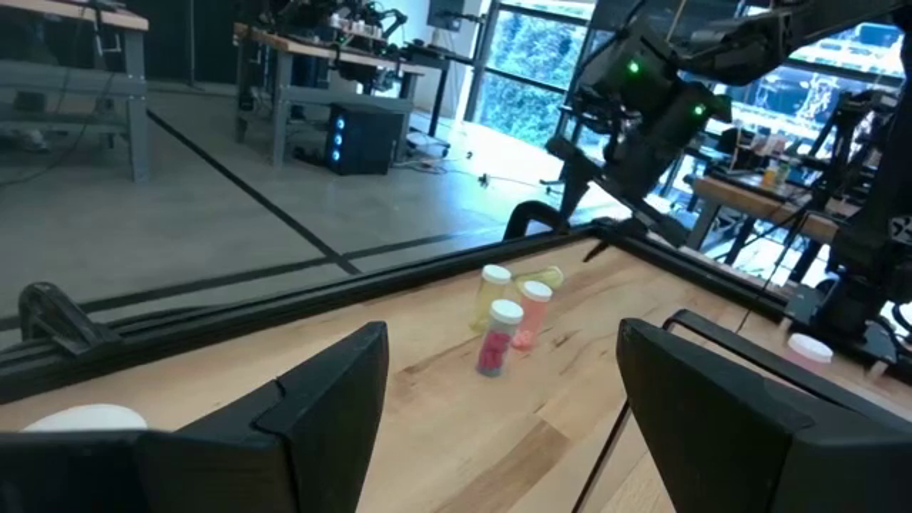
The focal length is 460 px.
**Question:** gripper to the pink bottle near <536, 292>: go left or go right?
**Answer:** From what I can see, right.

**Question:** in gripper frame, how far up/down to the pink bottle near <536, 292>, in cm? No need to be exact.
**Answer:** The up/down move of the end effector in its own frame that lines it up with the pink bottle near <536, 292> is 11 cm down.

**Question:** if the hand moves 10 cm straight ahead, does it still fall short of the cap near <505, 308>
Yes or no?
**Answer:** yes

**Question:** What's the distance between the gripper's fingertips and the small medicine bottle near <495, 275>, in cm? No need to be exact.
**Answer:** Something like 31 cm.

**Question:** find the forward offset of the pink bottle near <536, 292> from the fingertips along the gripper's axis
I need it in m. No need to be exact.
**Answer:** Approx. 0.28 m.

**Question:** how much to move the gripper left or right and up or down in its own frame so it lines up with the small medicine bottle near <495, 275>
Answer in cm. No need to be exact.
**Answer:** It's 2 cm to the right and 10 cm down in the gripper's frame.

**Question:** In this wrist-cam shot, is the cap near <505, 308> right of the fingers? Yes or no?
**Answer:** yes

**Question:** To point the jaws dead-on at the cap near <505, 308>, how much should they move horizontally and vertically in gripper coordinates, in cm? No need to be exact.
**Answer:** In the gripper frame, pointing the fingers straight at the cap near <505, 308> calls for a shift of 3 cm to the right and 11 cm down.

